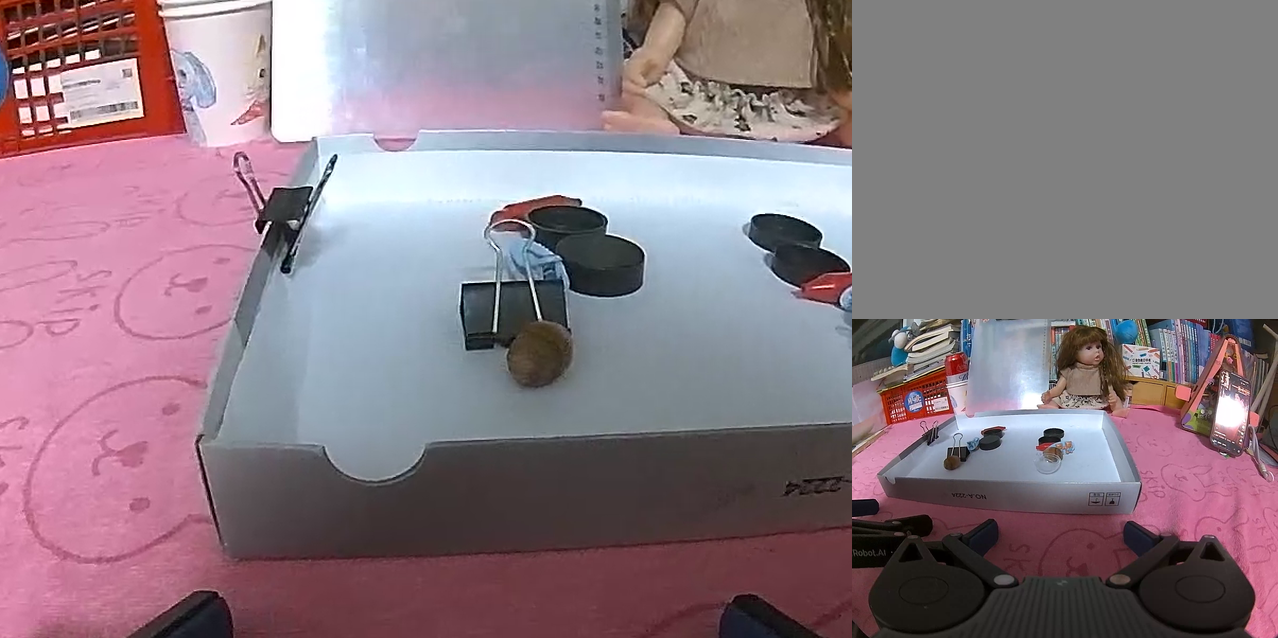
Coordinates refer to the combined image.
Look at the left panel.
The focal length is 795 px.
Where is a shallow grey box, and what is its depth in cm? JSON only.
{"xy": [592, 477], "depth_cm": 16.6}
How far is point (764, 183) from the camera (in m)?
0.360
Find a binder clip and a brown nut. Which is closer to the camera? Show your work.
Binder clip: pixel (513, 303), depth ≈ 24.8 cm
Brown nut: pixel (540, 355), depth ≈ 22.5 cm
Comparison: 22.5 < 24.8
Answer: brown nut
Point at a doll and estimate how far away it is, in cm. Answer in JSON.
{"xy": [762, 13], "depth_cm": 44.7}
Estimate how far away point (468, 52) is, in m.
0.456
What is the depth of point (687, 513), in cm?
17.5
